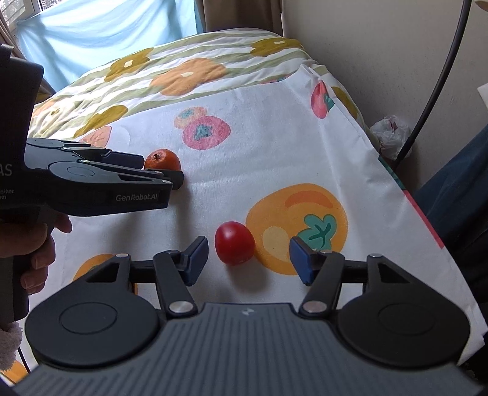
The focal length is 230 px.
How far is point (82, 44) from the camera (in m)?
0.968
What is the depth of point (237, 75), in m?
0.701
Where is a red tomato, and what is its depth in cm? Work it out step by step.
Location: (234, 241)
Endpoints: (227, 221), (241, 263)
Size in the image = sqrt((241 - 227)**2 + (263 - 221)**2) = 44 px
Real size ~ 3.2 cm
Distance from the camera = focal length * real size / size in the image = 230 * 3.2 / 44 = 16.7 cm
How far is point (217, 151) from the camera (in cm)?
24.5
